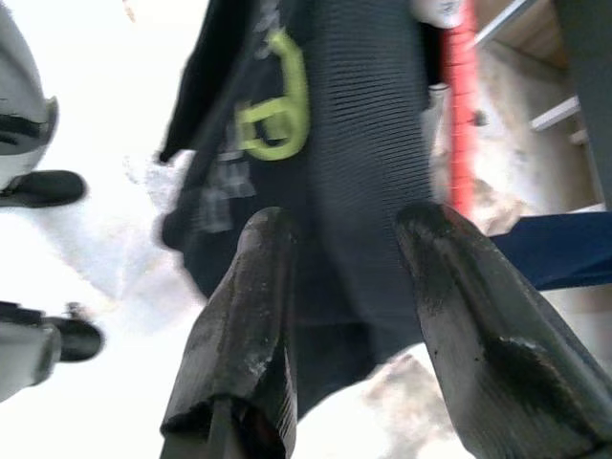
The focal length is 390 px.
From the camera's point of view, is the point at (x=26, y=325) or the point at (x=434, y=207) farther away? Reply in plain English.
The point at (x=26, y=325) sits farther back.
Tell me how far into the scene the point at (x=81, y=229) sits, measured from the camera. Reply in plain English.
679 millimeters from the camera.
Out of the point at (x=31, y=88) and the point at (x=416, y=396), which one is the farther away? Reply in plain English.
The point at (x=416, y=396) is more distant.
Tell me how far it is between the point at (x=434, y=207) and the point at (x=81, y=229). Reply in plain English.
Close to 732 millimeters.
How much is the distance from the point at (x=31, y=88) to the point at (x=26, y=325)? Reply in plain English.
Roughly 250 millimeters in a straight line.
